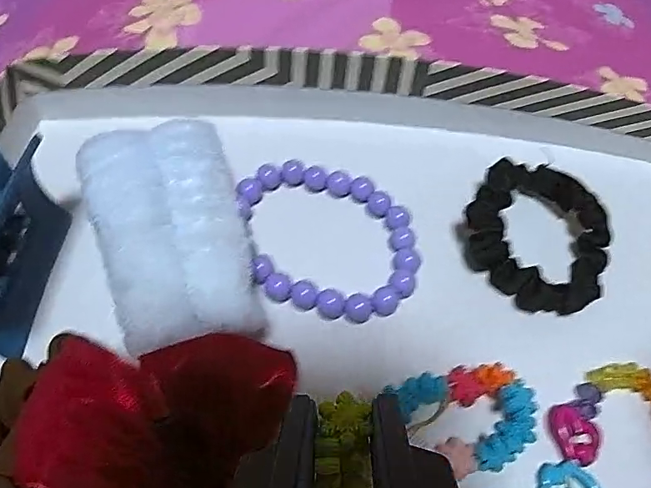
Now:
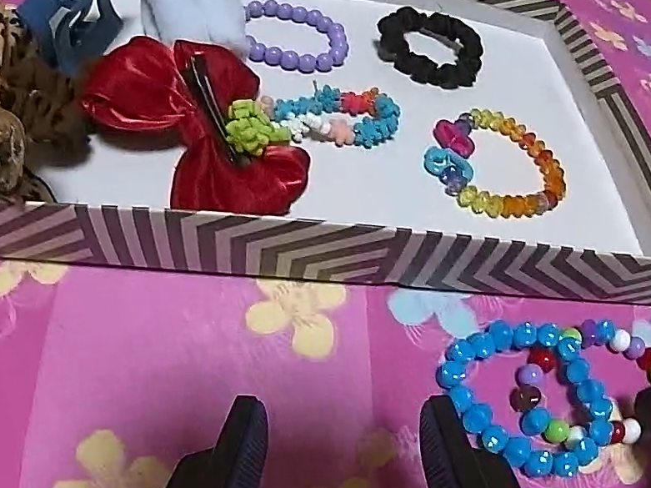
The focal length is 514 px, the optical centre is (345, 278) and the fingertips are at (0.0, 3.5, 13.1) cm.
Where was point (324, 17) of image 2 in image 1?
[378, 190]
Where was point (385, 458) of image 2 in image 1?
out of view
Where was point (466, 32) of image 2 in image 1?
[586, 201]
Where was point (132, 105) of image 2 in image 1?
out of view
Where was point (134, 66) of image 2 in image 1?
[77, 427]
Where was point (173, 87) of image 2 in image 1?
[143, 459]
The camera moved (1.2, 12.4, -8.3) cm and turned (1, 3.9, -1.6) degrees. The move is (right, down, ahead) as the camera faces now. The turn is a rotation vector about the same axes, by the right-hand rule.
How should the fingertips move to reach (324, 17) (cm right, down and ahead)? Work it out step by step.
Match in image 1: (378, 190)
Lens distortion: too large to triangulate
Estimated depth ≈ 27.4 cm
Right of the camera ≈ -1.3 cm
Down from the camera ≈ -15.4 cm
From the fingertips = (right, down, depth) − fingertips = (-1.3, -15.4, 27.4) − (0.0, 3.5, 13.1) = (-1.3, -18.9, 14.3) cm
Would closing now pinch that exact spot? no
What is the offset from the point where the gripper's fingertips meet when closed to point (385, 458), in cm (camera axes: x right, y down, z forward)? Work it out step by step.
Match in image 1: out of view, so can't triangulate
Estimated depth ≈ 16.0 cm
Right of the camera ≈ 1.3 cm
Down from the camera ≈ 5.8 cm
From the fingertips = (right, down, depth) − fingertips = (1.3, 5.8, 16.0) − (0.0, 3.5, 13.1) = (1.3, 2.3, 2.9) cm
Would closing now pinch that exact spot? no
